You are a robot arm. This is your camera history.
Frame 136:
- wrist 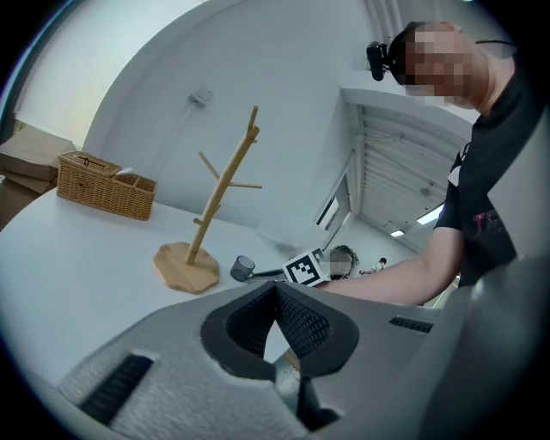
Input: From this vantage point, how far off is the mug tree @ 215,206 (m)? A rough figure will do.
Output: 0.25
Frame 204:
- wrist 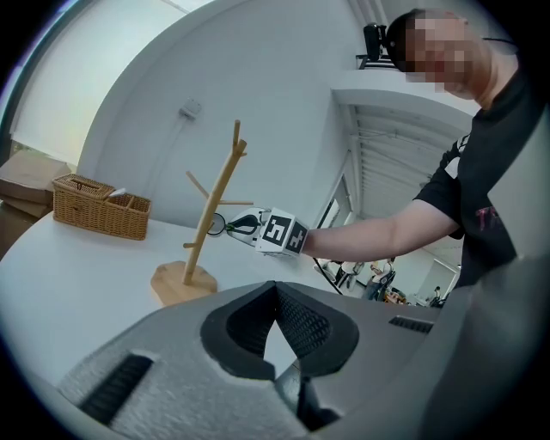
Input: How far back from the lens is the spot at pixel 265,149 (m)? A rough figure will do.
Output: 0.81
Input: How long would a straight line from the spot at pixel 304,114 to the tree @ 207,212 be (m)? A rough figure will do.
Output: 1.15
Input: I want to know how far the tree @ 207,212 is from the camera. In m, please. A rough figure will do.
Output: 0.23
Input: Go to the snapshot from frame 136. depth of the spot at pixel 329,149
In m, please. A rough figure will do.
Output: 1.36
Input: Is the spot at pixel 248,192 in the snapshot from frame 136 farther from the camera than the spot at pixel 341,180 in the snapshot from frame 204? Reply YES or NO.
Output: NO
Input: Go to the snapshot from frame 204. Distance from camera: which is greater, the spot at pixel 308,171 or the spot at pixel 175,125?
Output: spot at pixel 308,171
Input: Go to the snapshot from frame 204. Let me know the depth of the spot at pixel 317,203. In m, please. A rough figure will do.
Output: 1.76
